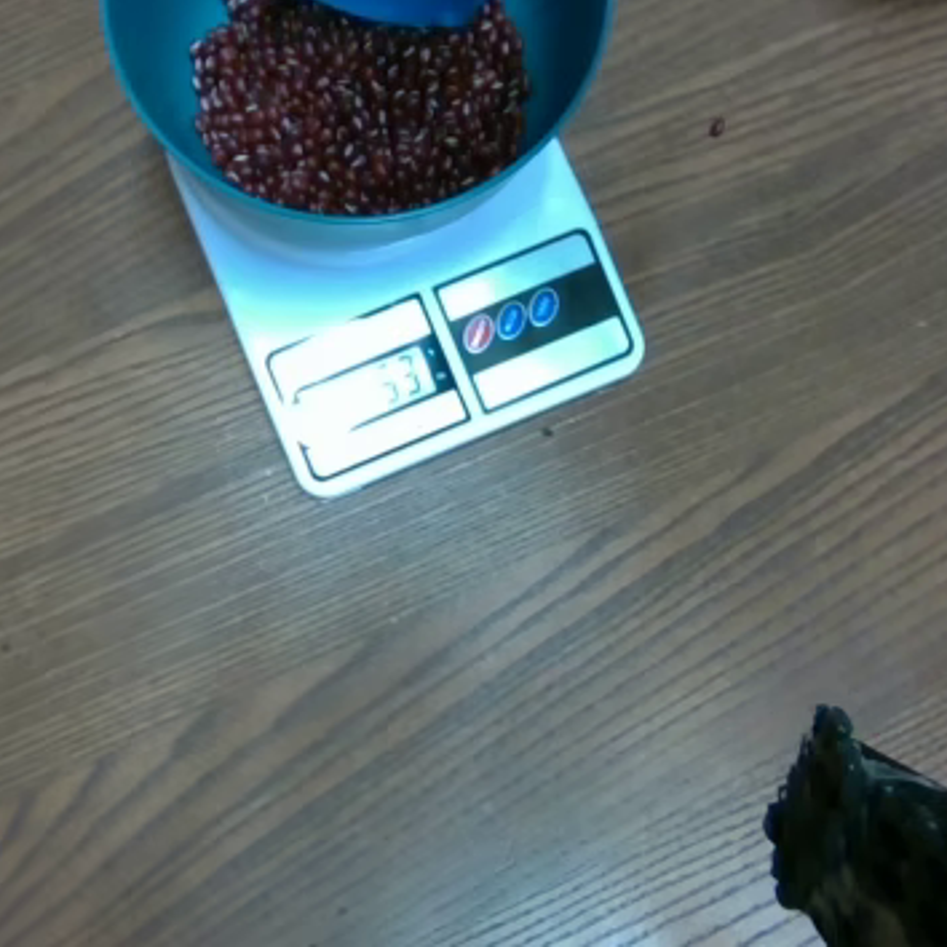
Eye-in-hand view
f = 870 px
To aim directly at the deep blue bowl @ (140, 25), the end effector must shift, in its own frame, up.
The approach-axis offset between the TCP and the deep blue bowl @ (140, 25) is 26.2 centimeters.
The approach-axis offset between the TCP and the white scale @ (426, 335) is 27.0 centimeters.
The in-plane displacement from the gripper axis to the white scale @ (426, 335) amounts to 1.5 centimeters right and 3.5 centimeters down.
